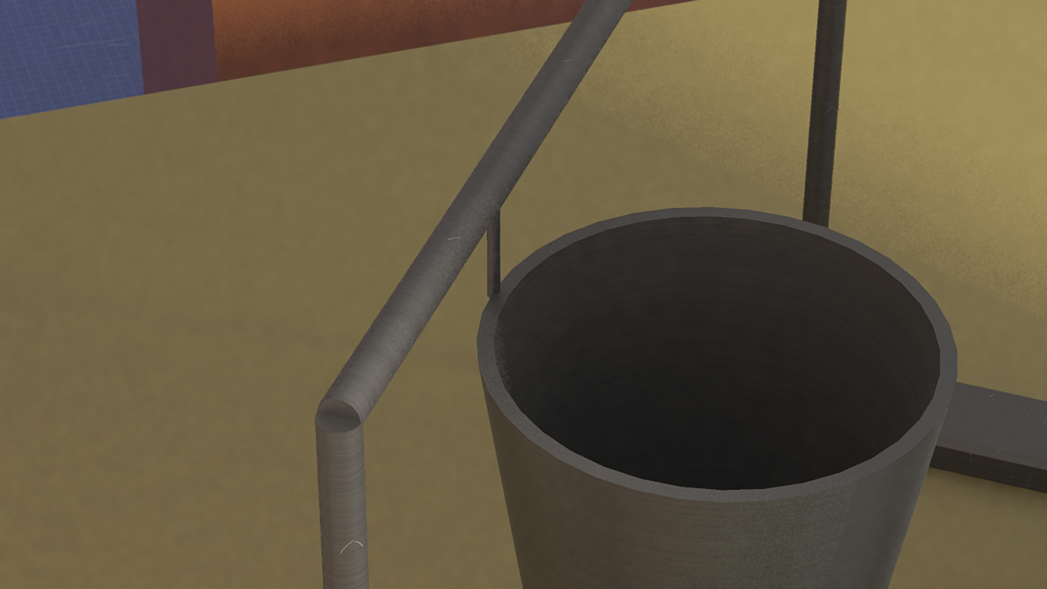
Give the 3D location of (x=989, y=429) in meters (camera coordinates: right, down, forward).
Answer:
(0.132, 0.038, 0.824)

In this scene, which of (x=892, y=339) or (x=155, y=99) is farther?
(x=155, y=99)

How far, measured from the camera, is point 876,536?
49.6 cm

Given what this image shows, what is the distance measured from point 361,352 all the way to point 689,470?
0.122 m

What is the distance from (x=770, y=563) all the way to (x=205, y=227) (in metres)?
0.464

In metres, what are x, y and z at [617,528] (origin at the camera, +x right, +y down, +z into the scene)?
(0.016, 0.039, 0.485)

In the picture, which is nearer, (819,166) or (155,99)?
(819,166)

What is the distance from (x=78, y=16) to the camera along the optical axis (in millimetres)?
2209

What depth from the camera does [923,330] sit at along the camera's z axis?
516mm

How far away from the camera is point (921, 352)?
20.32 inches

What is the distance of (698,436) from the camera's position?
0.560 m

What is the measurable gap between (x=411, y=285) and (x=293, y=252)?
0.442 metres

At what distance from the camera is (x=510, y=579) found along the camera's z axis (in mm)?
790

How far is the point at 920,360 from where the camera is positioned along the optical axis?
1.695 ft

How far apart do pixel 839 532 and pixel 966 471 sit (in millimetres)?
344

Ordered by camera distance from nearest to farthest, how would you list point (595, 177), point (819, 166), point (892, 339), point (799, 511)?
1. point (799, 511)
2. point (892, 339)
3. point (819, 166)
4. point (595, 177)

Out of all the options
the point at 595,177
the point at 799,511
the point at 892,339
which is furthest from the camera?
the point at 595,177

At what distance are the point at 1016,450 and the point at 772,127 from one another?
192 millimetres

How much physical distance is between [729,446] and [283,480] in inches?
11.23

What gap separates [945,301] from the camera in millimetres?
892

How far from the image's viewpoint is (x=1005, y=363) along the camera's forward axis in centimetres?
86.8

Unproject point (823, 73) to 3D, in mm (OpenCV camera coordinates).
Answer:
(80, -59, 776)

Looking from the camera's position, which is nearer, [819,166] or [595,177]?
[819,166]
